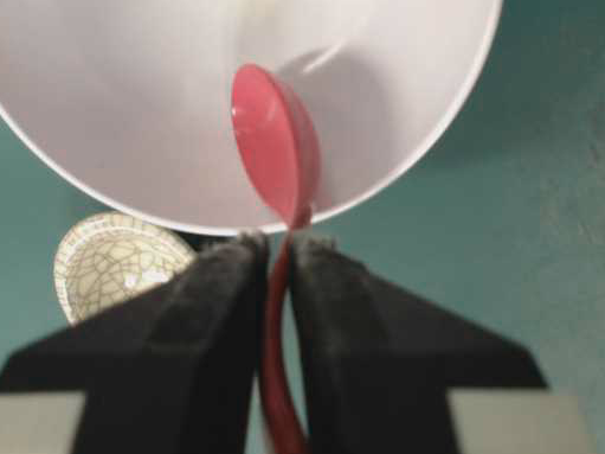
Pixel 163,343 lies at roughly 91 mm from the camera.
The depth of pixel 303,52 is 244 mm.
Looking through the camera, pixel 19,6 is about 217 mm away.
Pixel 177,1 has a depth from the camera of 241 mm.
Relative to the camera, pixel 227,89 sits at a depth of 248 mm.
The distance between the lens and pixel 367,87 is 228 mm.
